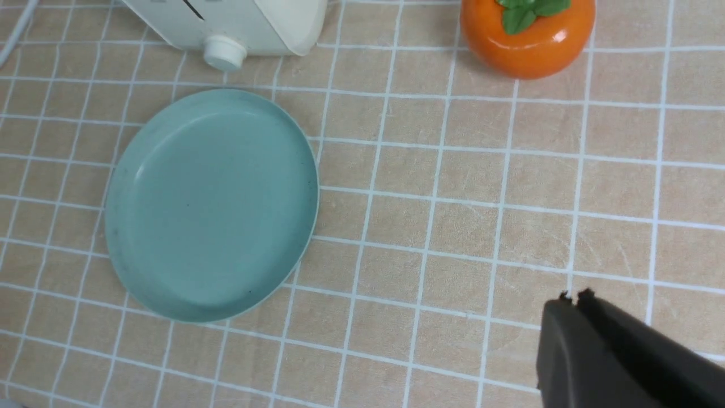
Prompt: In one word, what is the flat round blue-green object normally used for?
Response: Serving

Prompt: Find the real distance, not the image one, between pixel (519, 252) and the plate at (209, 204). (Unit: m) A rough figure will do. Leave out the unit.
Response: 0.25

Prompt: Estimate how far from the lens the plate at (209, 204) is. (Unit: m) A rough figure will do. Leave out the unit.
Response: 0.42

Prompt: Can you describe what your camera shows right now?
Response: I see a tiled surface with light grid lines, with a round blue-green plate lying on it. A white object with a small knob is at the top, along with a shiny orange-red object with a green leaf-like top. A dark shape, probably part of my gripper, fills the bottom right corner.

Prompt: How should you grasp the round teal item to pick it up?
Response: Gently pinch it by the rim

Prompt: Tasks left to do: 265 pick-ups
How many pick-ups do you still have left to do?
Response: I have 265 pick-ups left to do.

